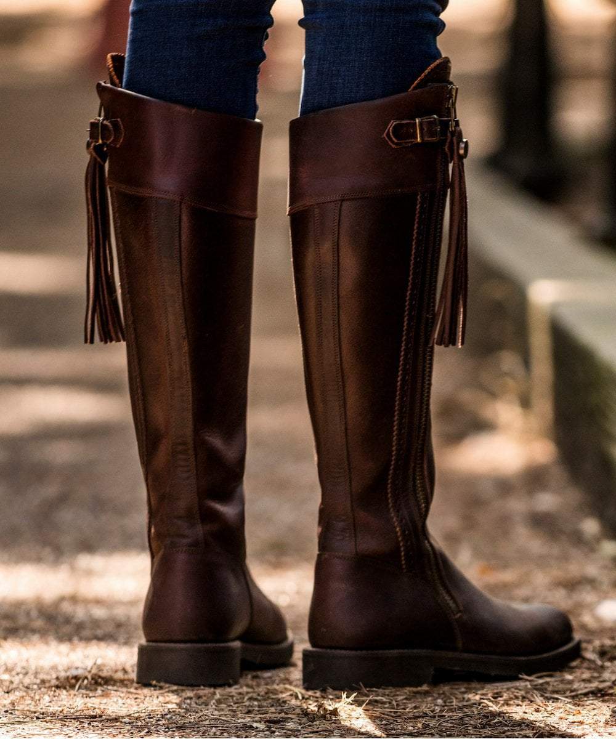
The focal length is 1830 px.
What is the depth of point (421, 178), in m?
1.309
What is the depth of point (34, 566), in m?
1.715
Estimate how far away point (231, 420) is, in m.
1.367
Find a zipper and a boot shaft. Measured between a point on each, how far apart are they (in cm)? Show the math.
Zipper: at (424, 406), depth ≈ 135.1 cm
Boot shaft: at (371, 307), depth ≈ 131.1 cm
Offset in the image plane ≈ 8.3 cm
Depth offset = 135.1 − 131.1 = 4.0 cm
Distance = √(offset in the image plane² + depth offset²) = √(8.3² + 4.0²) = 9.2 cm
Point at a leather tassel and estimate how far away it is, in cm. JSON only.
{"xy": [456, 254], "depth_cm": 133.0}
